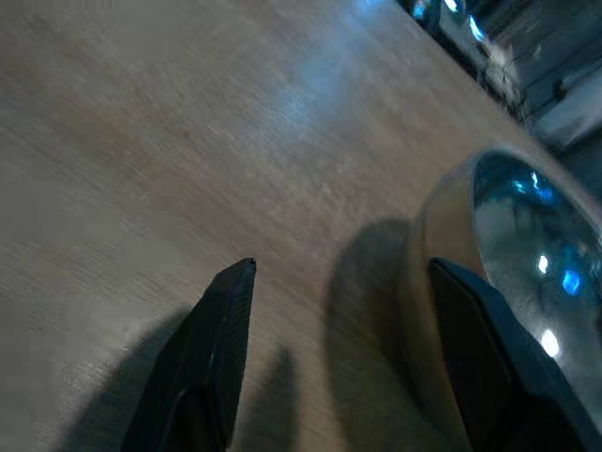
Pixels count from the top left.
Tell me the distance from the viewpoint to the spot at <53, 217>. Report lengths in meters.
About 0.118 m from the camera.

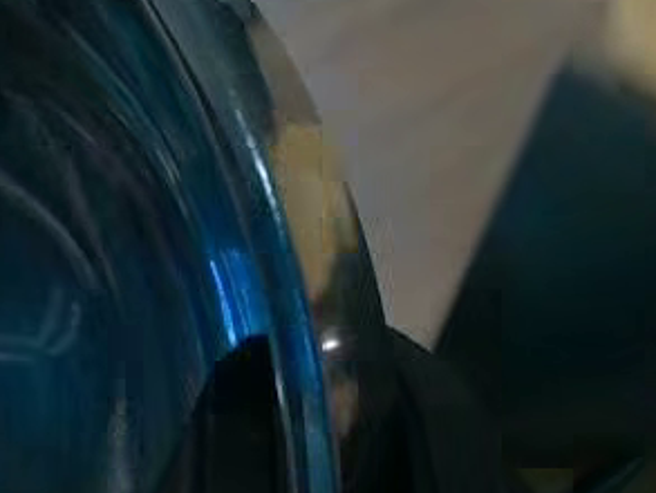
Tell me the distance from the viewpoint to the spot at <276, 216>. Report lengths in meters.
About 0.069 m from the camera.

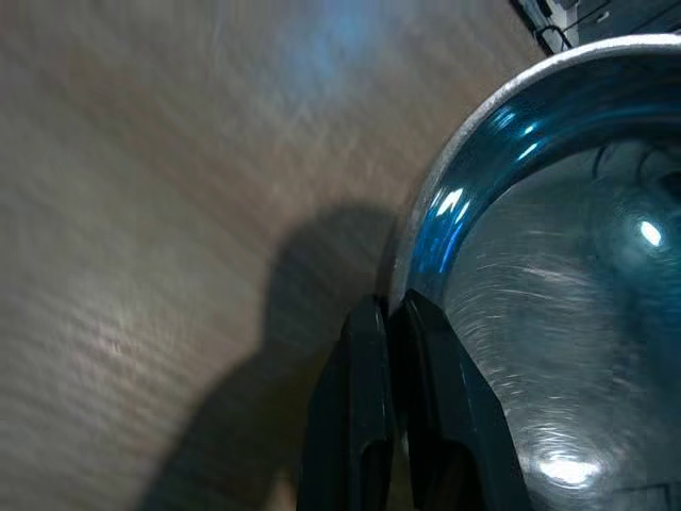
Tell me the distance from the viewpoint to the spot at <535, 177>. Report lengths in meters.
About 0.137 m from the camera.

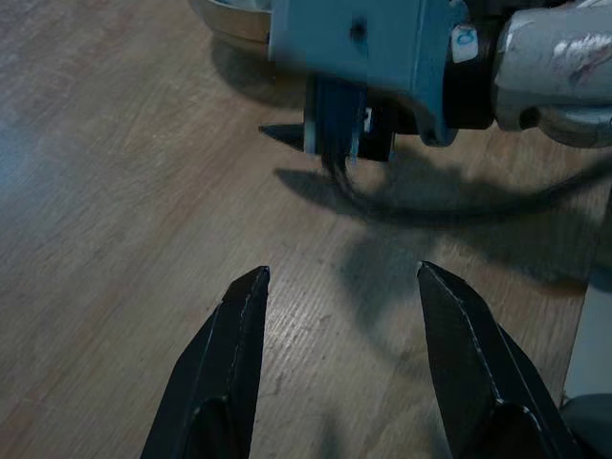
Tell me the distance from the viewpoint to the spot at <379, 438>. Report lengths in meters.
About 0.198 m from the camera.

